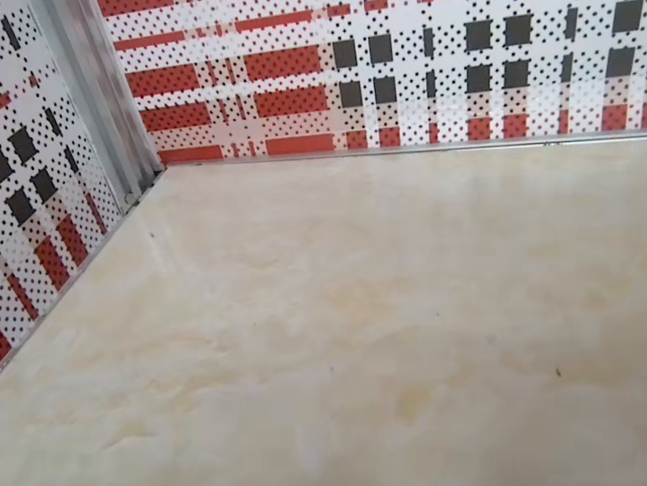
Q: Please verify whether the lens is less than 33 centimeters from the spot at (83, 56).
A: nope
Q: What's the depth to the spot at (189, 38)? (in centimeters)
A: 47.2
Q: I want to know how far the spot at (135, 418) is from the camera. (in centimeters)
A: 27.5
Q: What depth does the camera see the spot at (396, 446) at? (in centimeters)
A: 23.4
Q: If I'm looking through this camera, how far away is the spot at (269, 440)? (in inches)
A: 9.8
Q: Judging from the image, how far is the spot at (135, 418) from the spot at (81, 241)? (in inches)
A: 10.3
